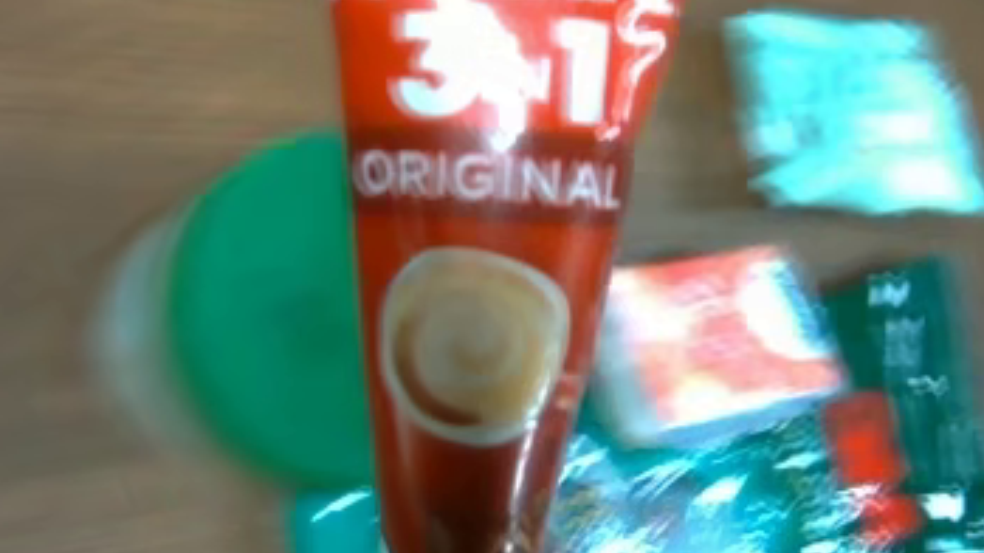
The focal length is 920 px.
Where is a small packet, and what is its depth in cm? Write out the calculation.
Pixel: (855, 114)
Endpoints: (862, 21), (862, 213)
Size in the image = 213 - 21 = 192 px
Actual size ~ 7.7 cm
Distance from the camera = focal length * actual size / size in the image = 920 * 7.7 / 192 = 36.9 cm
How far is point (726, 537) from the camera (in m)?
0.30
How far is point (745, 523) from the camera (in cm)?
30.4
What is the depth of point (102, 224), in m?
0.23
